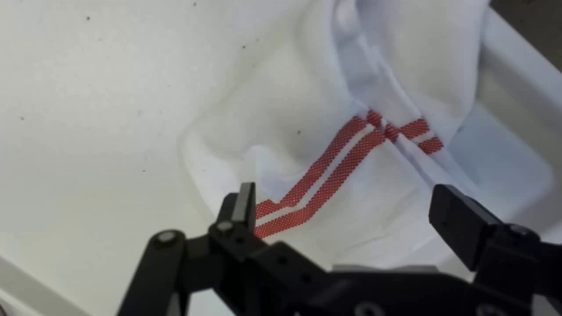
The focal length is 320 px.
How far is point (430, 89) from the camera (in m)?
0.199
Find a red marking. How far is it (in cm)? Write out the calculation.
Location: (291, 220)
Endpoints: (267, 236), (384, 137)
Apparent size = √((384 − 267)² + (236 − 137)²) = 153 px
Actual size ≈ 11.8 cm
Distance = focal length × actual size / apparent size = 320 × 11.8 / 153 = 24.7 cm
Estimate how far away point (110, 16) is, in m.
0.212
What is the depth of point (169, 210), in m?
0.272
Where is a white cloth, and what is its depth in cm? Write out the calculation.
Location: (318, 131)
Endpoints: (188, 129), (454, 133)
Apparent size = √((454 − 188)² + (133 − 129)²) = 266 px
Actual size ≈ 18.0 cm
Distance = focal length × actual size / apparent size = 320 × 18.0 / 266 = 21.7 cm
